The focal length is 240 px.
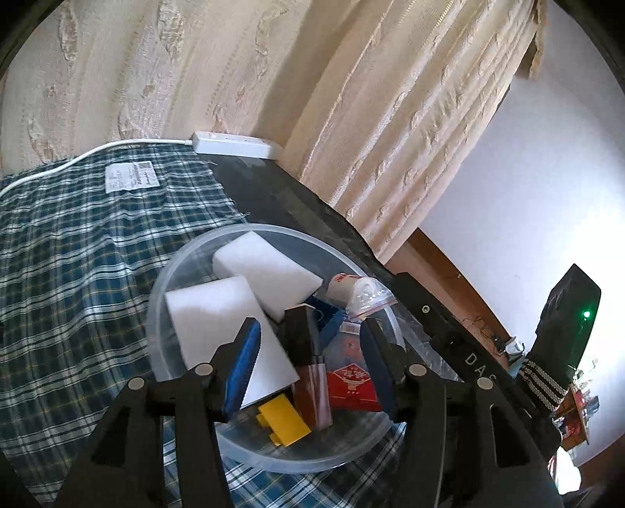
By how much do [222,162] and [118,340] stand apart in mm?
332

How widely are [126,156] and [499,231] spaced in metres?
2.75

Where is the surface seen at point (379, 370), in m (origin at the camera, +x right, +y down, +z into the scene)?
(0.028, 0.043, 0.085)

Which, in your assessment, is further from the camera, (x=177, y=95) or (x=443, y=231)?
(x=443, y=231)

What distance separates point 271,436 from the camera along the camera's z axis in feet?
0.39

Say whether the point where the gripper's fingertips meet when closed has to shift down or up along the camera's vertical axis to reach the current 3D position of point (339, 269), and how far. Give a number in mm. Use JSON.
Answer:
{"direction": "up", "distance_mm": 26}

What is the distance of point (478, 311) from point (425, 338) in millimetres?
2587

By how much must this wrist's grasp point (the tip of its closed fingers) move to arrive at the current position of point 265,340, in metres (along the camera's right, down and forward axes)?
(-0.026, 0.015, 0.012)

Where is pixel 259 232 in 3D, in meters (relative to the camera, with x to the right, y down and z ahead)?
(-0.049, -0.030, 0.241)

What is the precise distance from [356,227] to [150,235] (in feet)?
2.80

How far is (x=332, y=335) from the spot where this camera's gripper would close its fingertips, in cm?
7.2

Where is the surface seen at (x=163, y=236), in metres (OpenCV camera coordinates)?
(-0.151, -0.026, 0.217)

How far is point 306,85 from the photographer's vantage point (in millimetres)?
369

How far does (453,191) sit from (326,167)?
2.18 m

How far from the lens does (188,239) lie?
0.23 metres

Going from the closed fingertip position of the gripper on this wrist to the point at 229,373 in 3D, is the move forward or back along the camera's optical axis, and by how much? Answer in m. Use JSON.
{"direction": "back", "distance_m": 0.056}

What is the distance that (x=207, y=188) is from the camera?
0.30 m

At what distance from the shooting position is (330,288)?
0.24 m

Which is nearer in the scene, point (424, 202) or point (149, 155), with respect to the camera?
point (149, 155)

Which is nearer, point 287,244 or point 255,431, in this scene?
point 255,431

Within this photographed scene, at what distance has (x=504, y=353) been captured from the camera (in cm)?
189.9

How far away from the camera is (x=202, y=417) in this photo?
5.3 centimetres

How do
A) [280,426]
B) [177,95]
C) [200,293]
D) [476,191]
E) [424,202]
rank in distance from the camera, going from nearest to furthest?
[280,426] < [200,293] < [177,95] < [424,202] < [476,191]

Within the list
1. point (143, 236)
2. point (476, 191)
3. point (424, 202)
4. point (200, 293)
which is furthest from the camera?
point (476, 191)

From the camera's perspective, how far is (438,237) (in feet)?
7.66

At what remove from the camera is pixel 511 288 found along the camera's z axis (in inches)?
74.22

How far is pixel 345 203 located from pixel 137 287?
69.0 centimetres
